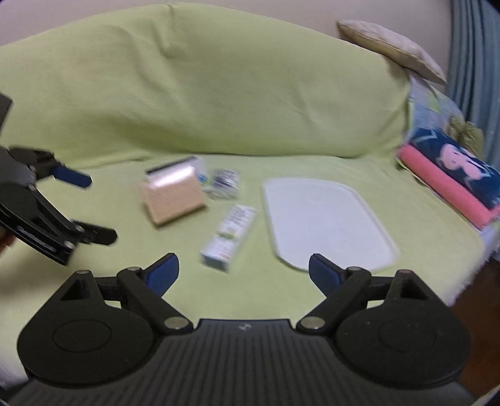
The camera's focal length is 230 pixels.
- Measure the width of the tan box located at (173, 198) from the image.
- Around 11.3 centimetres.
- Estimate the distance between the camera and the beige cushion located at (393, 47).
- Around 62.3 centimetres.
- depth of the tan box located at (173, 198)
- Around 42.5 centimetres.
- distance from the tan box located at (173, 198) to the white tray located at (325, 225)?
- Around 29.4 centimetres.
